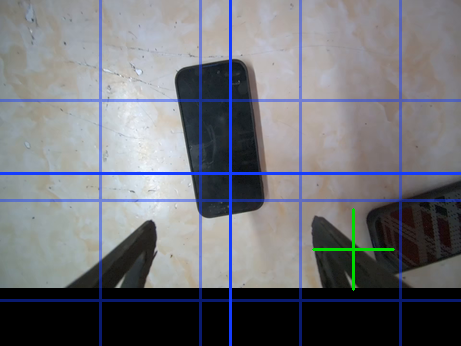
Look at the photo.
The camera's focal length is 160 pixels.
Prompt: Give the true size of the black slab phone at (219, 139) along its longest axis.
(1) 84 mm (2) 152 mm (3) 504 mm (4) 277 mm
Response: (2) 152 mm

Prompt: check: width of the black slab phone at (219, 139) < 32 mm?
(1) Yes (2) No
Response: (2) No

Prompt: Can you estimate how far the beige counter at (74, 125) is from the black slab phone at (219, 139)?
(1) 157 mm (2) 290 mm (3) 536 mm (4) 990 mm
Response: (1) 157 mm

